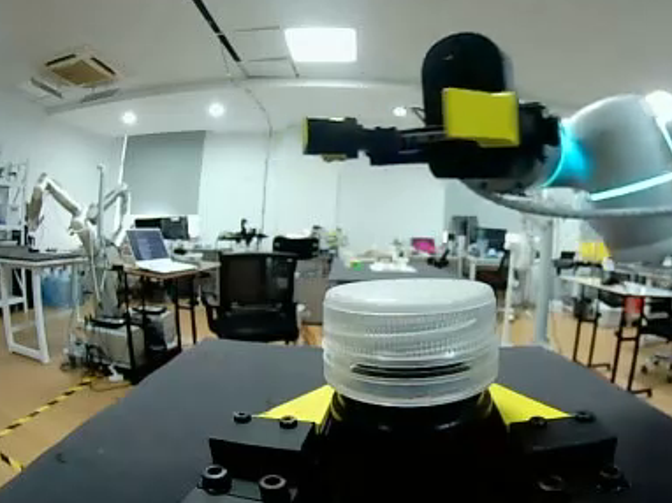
Operator: Distance between the spot at (303, 289) and the spot at (146, 391) please
[A] 342 cm
[B] 229 cm
[C] 154 cm
Robot: [B]
Operator: How far away does the spot at (417, 39) sit from the point where this was shot?
[A] 428 cm
[B] 212 cm
Robot: [B]
Operator: is the spot at (146, 391) behind the spot at (658, 220) depth-wise
[A] No
[B] Yes
Robot: [B]
Operator: Of the spot at (363, 9) and the spot at (558, 97), which has the smaller depth?
[A] the spot at (363, 9)
[B] the spot at (558, 97)
Robot: [A]
